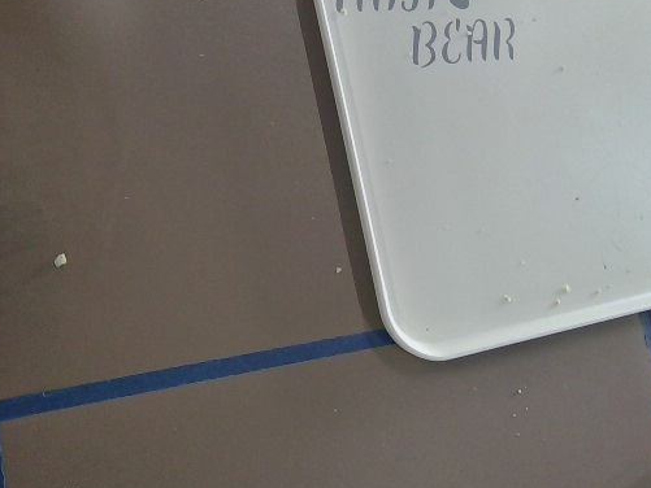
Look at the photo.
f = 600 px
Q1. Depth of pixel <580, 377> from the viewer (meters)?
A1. 0.387 m

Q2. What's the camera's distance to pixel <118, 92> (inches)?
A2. 12.7 in

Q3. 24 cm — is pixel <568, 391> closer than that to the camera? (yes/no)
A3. no

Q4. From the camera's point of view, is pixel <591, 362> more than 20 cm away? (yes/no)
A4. yes

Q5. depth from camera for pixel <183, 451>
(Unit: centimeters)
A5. 30.2 cm

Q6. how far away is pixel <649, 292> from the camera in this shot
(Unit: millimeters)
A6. 415 mm

